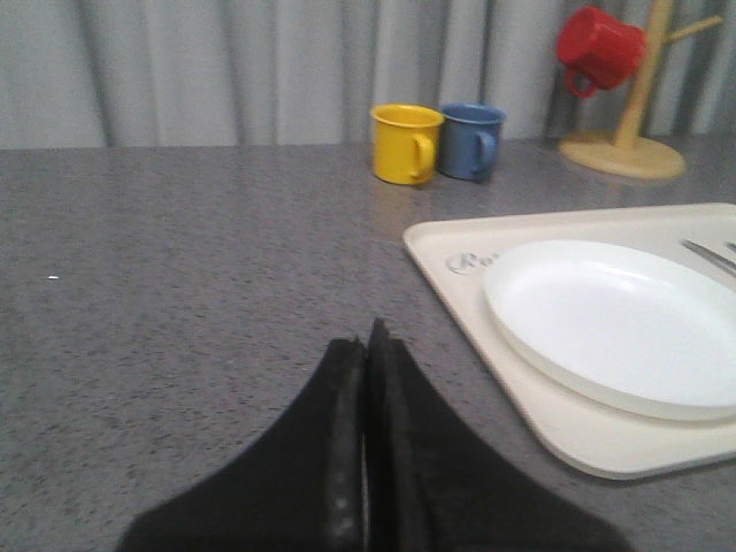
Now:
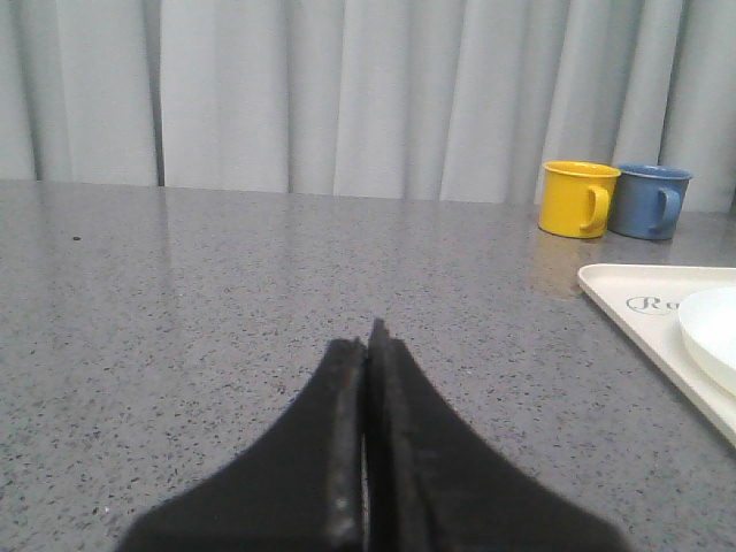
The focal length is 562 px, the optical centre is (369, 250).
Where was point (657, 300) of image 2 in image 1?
[472, 256]
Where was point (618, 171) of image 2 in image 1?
[440, 117]
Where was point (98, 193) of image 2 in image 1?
out of view
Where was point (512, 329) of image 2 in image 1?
[343, 310]
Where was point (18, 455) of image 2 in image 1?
out of view
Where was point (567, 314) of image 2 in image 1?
[394, 283]
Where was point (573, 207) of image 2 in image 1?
[402, 157]
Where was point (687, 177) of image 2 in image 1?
[499, 120]
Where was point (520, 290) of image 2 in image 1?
[353, 259]
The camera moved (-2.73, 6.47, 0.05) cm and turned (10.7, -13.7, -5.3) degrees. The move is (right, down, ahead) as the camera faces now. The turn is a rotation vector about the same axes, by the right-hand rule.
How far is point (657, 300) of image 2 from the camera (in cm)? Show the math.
Match in image 1: (472, 256)
Lens distortion: small
Corrected for the turn = (472, 256) rotated by (-10.7, 13.7, 5.3) degrees = (618, 385)
Shift in y = 385 - 300 = 85 px
Pixels from centre = 385 - 250 = 135 px
Depth = (focal length * move down - pixels from centre * move ahead) / shift = (562 * 6.47 - 135 * 0.05) / 85 = (3636.14 - 6.75) / 85 = 3629.39 / 85 = 42.7 cm
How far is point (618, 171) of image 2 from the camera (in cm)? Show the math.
Match in image 1: (440, 117)
Lens distortion: small
Corrected for the turn = (440, 117) rotated by (-10.7, 13.7, 5.3) degrees = (588, 234)
Shift in y = 234 - 171 = 63 px
Pixels from centre = 234 - 250 = -16 px
Depth = (focal length * move down - pixels from centre * move ahead) / shift = (562 * 6.47 - (-16) * 0.05) / 63 = (3636.14 - (-0.8)) / 63 = 3636.94 / 63 = 57.7 cm
